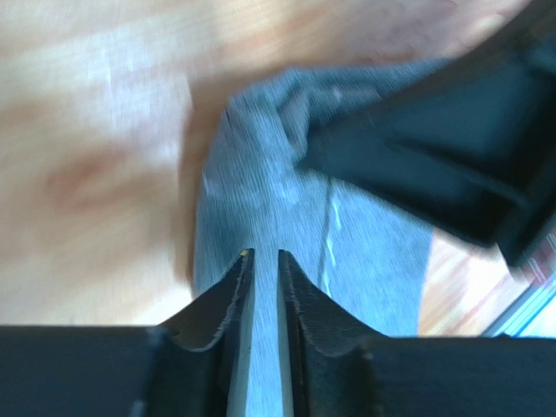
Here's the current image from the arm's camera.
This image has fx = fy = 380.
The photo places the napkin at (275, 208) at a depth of 15.4 cm.
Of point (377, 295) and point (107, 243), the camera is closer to point (107, 243).
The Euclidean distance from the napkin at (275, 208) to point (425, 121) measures 6.4 cm.
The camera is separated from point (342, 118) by 15.1 cm.
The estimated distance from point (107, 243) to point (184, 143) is 4.4 cm.
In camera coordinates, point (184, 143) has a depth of 13.5 cm.
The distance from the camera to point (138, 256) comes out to 14.1 cm.
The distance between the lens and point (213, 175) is 14.3 cm.
